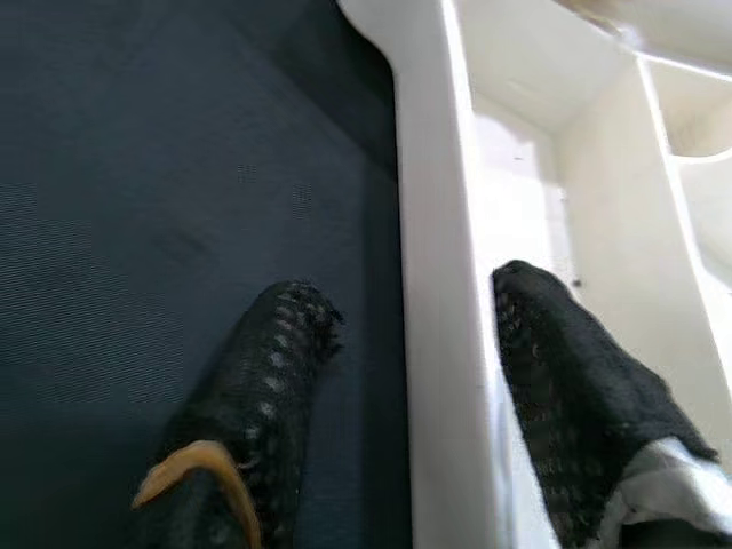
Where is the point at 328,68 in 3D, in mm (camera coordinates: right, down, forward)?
(-12, -63, 147)

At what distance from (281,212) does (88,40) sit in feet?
0.197

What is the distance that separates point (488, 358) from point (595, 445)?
0.050 metres

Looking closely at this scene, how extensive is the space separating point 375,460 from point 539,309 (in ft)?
0.192

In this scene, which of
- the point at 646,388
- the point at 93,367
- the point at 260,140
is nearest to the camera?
the point at 646,388

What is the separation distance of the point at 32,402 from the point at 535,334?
8.9cm

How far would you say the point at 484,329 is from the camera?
0.091 meters

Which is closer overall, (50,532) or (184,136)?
(50,532)

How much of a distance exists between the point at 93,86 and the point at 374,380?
0.097 m

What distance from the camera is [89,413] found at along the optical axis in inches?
3.21

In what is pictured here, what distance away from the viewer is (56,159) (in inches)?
3.85

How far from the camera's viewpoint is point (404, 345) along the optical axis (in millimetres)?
129

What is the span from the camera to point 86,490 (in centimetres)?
7.7

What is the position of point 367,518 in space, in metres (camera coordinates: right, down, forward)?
(0.000, 0.057, 0.105)

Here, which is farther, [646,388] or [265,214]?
[265,214]

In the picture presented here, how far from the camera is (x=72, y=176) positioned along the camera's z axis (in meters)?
0.098

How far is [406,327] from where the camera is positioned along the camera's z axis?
0.406 ft

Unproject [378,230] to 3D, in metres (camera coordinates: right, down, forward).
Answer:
(0.003, -0.011, 0.132)

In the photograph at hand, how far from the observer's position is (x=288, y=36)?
145mm

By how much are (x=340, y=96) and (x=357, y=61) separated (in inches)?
0.66

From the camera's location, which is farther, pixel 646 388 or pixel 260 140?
pixel 260 140

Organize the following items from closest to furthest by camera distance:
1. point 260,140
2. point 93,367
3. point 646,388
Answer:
point 646,388
point 93,367
point 260,140

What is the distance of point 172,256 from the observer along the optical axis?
11.1 cm
